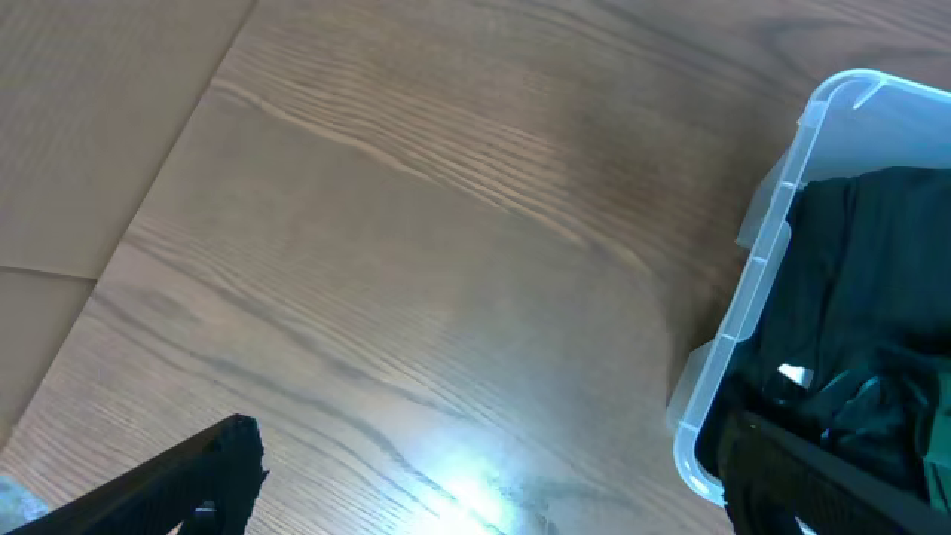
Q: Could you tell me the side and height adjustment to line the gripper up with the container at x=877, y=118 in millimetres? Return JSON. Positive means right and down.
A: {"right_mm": 268, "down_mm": -22}
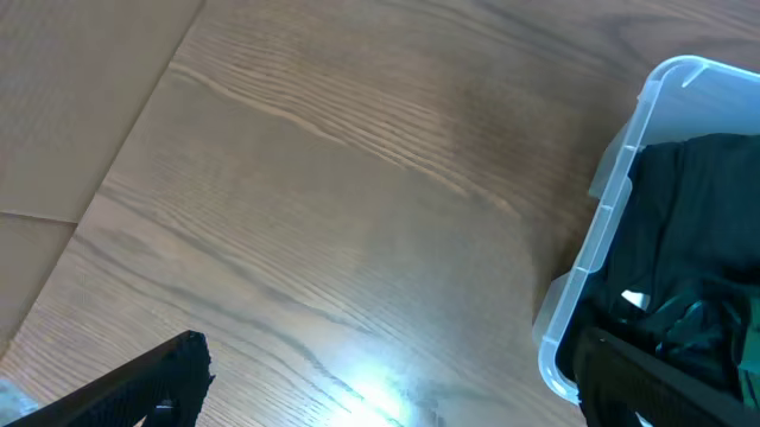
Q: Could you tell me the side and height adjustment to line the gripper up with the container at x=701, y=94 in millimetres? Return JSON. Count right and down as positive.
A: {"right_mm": 268, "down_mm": -22}
